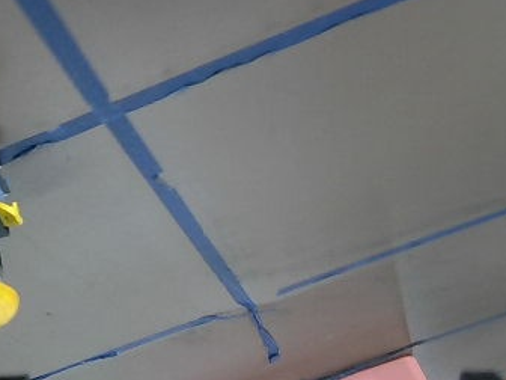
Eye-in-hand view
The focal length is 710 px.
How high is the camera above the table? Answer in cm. roughly 19.7 cm
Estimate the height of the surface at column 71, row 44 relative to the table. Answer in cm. roughly 0.0 cm
